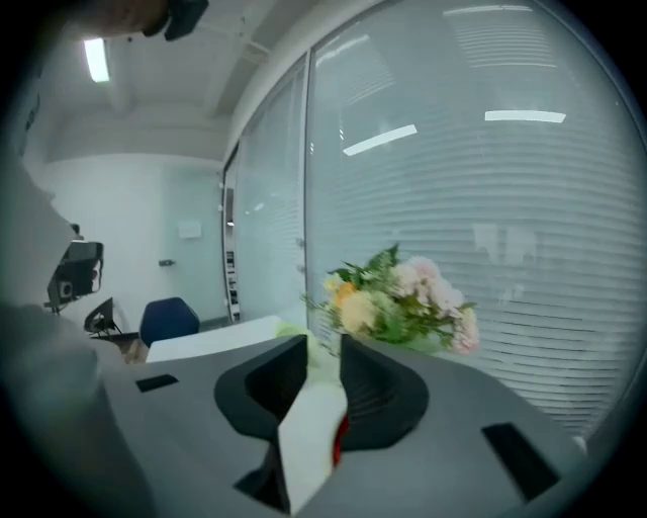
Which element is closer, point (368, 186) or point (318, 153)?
point (368, 186)

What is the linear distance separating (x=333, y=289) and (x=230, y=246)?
2306mm

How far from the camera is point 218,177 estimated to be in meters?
1.80

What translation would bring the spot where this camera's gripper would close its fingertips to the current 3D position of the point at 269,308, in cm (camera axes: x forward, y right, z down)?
(73.0, -31.2, 23.3)

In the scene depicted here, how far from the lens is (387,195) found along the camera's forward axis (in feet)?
1.13

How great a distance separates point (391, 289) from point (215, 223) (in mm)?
2391

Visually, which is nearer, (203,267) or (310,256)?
(310,256)

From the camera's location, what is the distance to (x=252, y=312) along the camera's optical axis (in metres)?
1.07

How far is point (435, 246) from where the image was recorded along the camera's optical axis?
280 mm

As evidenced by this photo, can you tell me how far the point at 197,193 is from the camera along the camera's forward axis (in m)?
1.65

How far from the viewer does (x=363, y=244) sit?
40.6 centimetres

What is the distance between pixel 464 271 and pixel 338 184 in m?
0.41

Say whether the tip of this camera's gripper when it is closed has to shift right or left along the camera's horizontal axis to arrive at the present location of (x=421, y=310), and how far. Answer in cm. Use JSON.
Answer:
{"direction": "right", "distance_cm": 12.3}

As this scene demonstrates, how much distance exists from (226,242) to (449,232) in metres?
2.43

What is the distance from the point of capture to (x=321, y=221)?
50.7 centimetres

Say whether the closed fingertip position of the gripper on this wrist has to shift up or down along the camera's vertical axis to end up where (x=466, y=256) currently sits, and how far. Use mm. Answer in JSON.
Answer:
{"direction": "up", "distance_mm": 58}

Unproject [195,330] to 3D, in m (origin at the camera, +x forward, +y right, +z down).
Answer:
(0.869, -0.951, 0.529)

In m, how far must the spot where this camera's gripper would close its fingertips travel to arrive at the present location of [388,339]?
0.11

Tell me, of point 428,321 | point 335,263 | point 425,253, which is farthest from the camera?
point 335,263

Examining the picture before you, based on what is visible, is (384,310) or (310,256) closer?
(384,310)

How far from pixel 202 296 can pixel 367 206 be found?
2.38 meters

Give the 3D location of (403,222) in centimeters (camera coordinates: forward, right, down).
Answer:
(32.5, 18.4, -8.5)

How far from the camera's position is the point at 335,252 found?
47.9 cm

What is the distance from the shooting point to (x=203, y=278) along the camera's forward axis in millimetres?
1784

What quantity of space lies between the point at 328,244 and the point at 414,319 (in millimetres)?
367

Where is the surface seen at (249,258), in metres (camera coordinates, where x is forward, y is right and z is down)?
(1.021, -0.534, -0.002)

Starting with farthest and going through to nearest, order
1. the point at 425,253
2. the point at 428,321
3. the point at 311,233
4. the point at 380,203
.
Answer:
the point at 311,233
the point at 380,203
the point at 425,253
the point at 428,321
